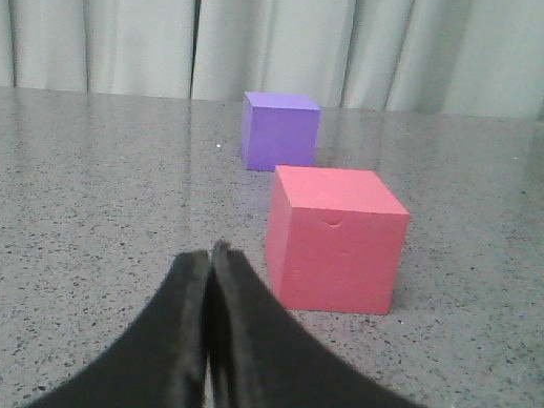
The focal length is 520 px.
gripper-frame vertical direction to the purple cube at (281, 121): Down.
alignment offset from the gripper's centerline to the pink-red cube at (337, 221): Right 67 mm and down 45 mm.
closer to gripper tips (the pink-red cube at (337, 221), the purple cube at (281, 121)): The pink-red cube.
